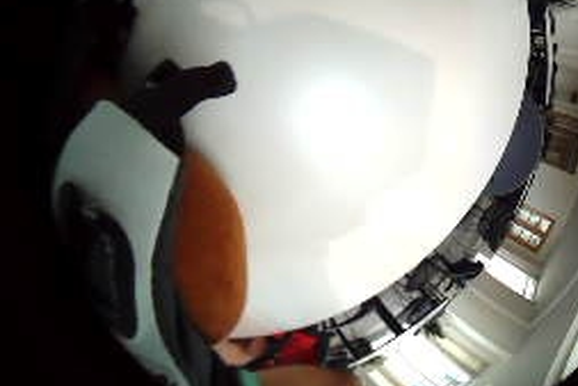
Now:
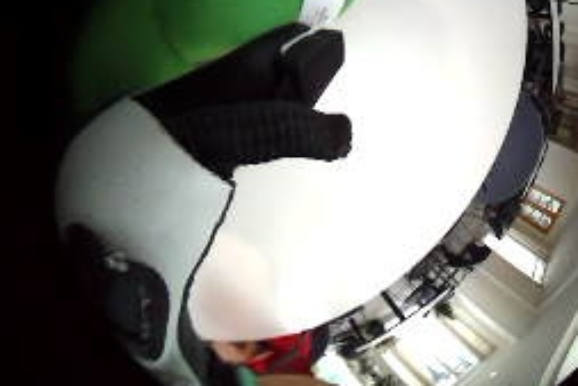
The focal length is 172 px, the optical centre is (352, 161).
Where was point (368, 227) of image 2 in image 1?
[445, 119]
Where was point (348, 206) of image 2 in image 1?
[436, 83]
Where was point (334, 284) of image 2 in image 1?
[404, 199]
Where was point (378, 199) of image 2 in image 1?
[453, 91]
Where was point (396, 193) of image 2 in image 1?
[463, 93]
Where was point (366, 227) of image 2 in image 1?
[444, 118]
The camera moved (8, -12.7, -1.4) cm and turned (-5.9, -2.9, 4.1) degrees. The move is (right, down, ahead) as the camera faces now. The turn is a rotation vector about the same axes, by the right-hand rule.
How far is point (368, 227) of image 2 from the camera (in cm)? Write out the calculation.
Same point in image 1: (445, 119)
Lens distortion: too large to triangulate
Depth ~ 15.9 cm
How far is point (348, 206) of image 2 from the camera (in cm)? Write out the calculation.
Same point in image 1: (436, 83)
Lens distortion: too large to triangulate
Depth ~ 13.9 cm
